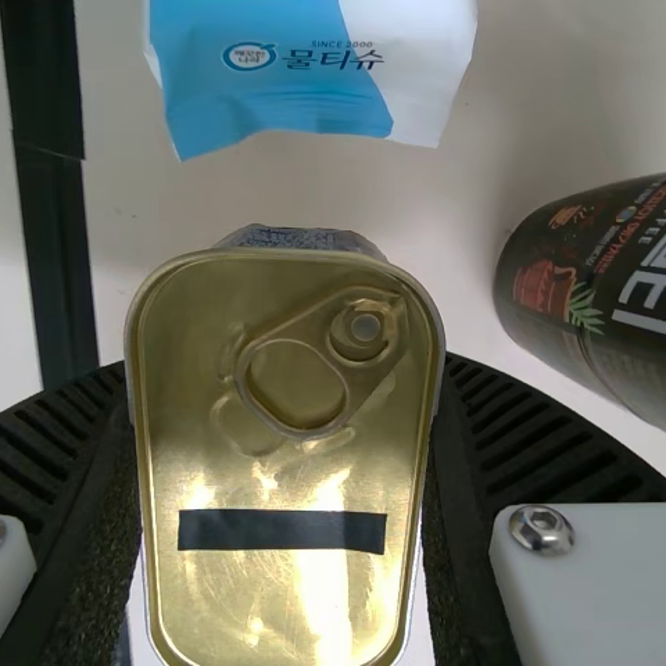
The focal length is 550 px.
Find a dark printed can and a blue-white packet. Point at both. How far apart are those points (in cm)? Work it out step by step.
Dark printed can: pixel (634, 283), depth ≈ 12.7 cm
Blue-white packet: pixel (369, 68), depth ≈ 14.1 cm
Gap in the image plane ≈ 8.4 cm
Depth gap = 14.1 - 12.7 = 1.4 cm
Total distance = √(gap in the image plane² + depth gap²) = √(8.4² + 1.4²) = 8.5 cm
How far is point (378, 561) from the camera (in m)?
0.102
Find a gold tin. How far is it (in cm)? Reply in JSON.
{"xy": [286, 353], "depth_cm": 9.6}
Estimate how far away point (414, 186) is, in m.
0.188
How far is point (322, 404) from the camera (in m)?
0.098
